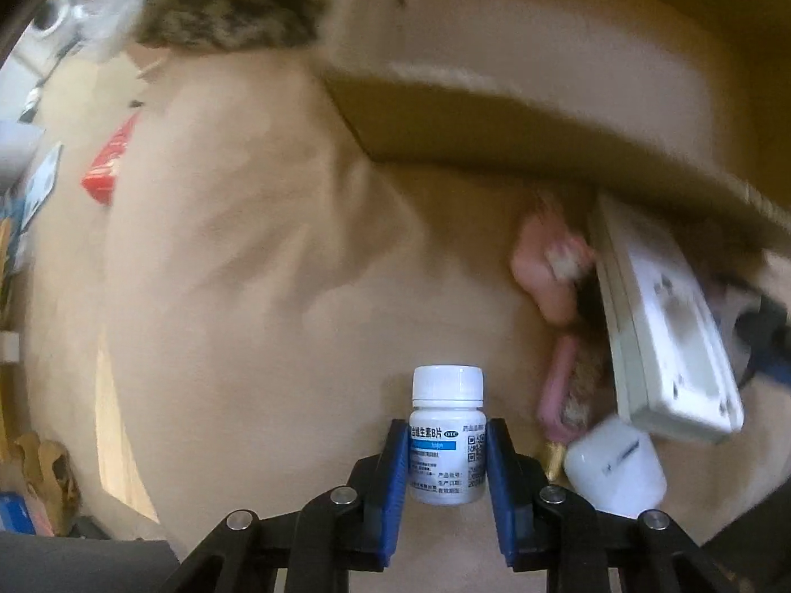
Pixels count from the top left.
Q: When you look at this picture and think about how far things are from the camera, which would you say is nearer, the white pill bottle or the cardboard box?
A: white pill bottle
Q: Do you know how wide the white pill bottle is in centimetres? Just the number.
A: 2.4
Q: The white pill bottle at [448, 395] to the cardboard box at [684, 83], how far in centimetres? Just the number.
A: 24.7
